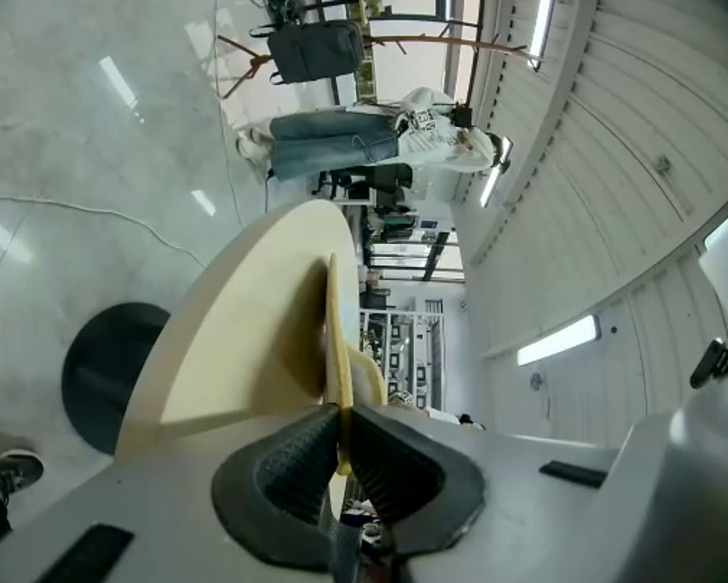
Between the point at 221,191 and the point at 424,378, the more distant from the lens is the point at 424,378.
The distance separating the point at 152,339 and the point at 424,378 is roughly 332.8cm.
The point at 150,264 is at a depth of 60.3cm.
